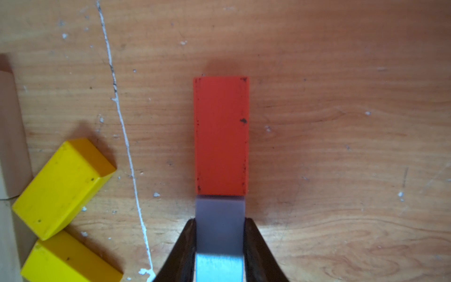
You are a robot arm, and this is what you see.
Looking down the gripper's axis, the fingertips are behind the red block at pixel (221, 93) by 20 mm.
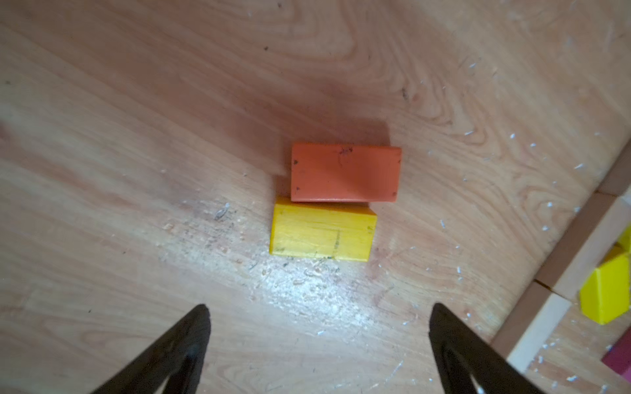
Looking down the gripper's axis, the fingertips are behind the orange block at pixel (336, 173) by 48 mm.
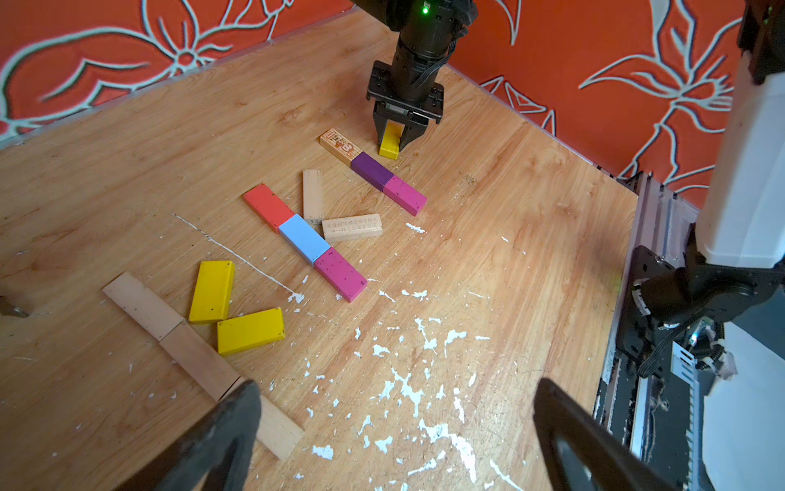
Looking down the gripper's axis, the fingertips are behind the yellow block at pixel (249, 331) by 140 mm.
